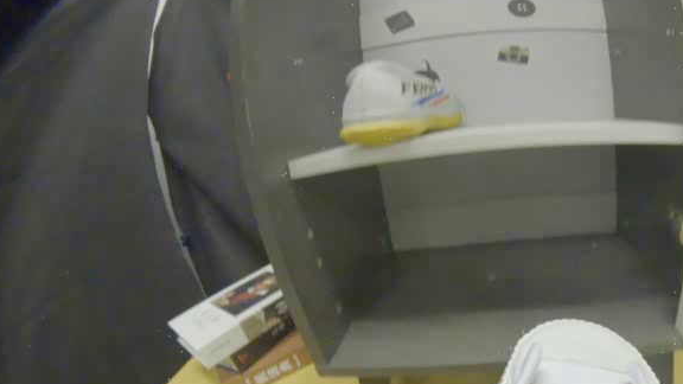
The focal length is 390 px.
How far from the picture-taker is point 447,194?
0.559 m

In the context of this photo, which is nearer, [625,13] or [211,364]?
[625,13]

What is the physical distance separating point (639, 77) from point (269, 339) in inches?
25.37

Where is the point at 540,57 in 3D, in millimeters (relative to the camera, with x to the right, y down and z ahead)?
(238, -227, 458)

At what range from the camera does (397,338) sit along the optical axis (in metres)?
0.356

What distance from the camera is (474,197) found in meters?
0.547

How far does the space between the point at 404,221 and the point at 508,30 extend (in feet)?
1.170

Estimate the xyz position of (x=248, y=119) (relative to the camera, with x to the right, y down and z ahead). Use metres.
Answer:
(-0.081, -0.071, 0.313)

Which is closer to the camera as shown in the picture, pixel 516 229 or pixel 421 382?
pixel 421 382

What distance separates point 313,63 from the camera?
0.415m

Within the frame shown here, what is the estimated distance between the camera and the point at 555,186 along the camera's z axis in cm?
50.0

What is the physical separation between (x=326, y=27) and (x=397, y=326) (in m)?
0.406

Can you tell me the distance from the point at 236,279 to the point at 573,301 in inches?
32.32

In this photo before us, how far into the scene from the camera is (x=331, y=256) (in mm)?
404

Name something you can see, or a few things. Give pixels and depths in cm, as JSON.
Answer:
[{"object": "shoe cabinet", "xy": [285, 160], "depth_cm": 35.2}, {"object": "light shelf", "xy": [498, 144], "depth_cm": 27.7}]

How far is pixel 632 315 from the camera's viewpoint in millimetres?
265

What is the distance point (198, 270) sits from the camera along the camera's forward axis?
1.015 meters

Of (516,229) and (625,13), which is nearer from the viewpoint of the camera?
(625,13)
